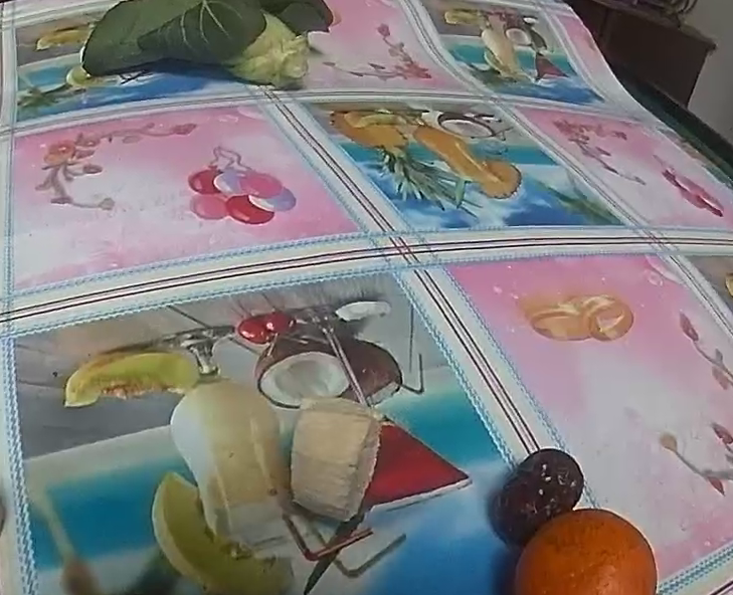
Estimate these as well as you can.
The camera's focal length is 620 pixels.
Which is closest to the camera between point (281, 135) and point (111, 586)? point (111, 586)
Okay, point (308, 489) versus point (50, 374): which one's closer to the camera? point (308, 489)
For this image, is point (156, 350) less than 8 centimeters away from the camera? No.
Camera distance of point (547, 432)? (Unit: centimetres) 17.2
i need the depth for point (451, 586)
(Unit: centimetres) 13.0
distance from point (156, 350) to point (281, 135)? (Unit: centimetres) 14.9
